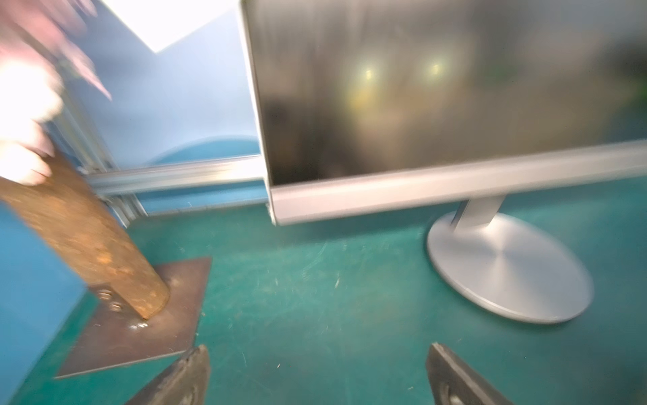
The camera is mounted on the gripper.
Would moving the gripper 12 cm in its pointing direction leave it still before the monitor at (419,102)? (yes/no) No.
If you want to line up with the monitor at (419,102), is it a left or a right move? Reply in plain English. Measured against the claw, the monitor at (419,102) lies right.
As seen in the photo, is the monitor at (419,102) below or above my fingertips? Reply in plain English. The monitor at (419,102) appears above the fingertips in the photo.
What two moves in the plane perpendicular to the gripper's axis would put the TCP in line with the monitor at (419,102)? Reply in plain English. The sideways and vertical offset from the gripper's axis to the monitor at (419,102) is 4.9 cm right and 8.6 cm up.
